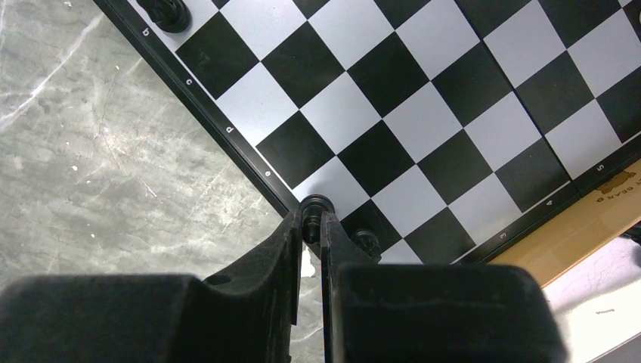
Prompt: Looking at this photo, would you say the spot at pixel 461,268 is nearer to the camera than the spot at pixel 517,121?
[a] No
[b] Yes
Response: b

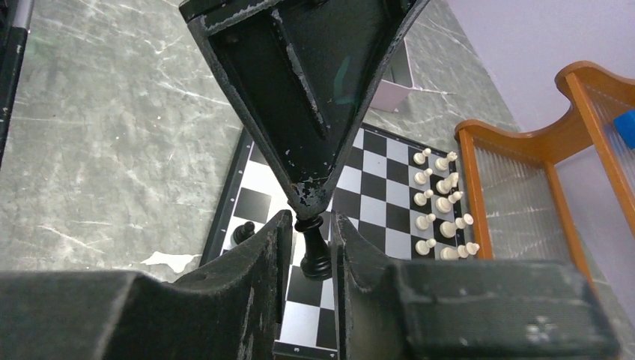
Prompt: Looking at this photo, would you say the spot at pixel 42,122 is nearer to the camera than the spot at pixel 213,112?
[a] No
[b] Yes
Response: b

